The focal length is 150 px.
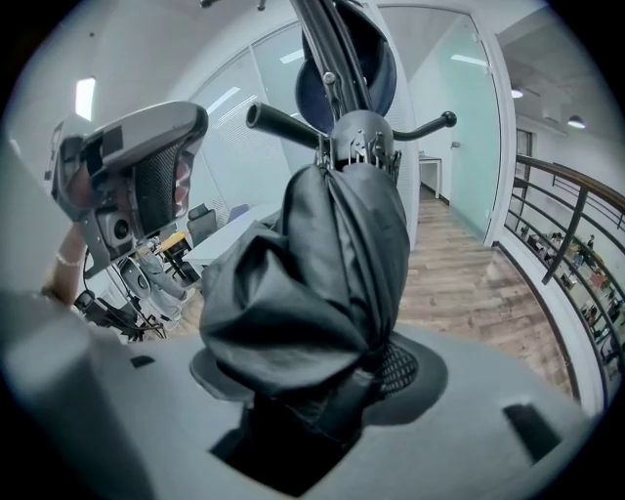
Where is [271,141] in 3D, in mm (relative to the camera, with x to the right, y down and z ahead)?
(-401, -995, 1184)

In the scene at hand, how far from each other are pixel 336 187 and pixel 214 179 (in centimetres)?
217.9

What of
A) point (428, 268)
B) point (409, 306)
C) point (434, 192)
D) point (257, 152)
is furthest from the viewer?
point (434, 192)

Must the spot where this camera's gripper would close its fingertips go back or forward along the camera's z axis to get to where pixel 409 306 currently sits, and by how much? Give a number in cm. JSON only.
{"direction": "forward", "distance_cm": 83.9}

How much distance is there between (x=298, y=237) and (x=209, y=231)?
2.49 m

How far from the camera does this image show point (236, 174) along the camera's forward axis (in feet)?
4.86

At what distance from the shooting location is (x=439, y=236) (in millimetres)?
1369

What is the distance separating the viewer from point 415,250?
133.1 centimetres

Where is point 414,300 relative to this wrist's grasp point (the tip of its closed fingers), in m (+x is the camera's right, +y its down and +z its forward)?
(0.766, 0.353, 0.855)

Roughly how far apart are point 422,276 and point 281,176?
5.277 feet

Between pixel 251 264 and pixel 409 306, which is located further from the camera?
pixel 409 306

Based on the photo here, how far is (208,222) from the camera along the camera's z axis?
1.92 meters

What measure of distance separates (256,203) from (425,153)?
117.14 inches

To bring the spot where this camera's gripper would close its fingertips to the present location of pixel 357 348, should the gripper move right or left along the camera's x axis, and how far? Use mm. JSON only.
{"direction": "right", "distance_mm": 27}

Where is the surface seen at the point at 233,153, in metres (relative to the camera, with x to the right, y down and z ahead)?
(-0.886, -1.022, 1.342)

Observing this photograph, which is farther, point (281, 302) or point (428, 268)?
point (428, 268)

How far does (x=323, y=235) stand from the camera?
0.227ft

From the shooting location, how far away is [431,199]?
6.879 feet

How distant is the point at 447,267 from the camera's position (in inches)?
41.51

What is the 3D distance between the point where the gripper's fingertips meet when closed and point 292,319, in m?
0.05

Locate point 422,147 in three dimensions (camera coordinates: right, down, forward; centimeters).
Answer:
(200.5, -184.7, 207.7)

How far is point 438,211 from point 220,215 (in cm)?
322.6

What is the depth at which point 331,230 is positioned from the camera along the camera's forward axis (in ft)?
0.23

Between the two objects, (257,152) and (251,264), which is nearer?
(251,264)

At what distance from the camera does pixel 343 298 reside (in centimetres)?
6.3

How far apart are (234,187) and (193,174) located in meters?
0.83

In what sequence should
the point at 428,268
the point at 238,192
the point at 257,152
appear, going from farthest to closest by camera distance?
1. the point at 238,192
2. the point at 257,152
3. the point at 428,268
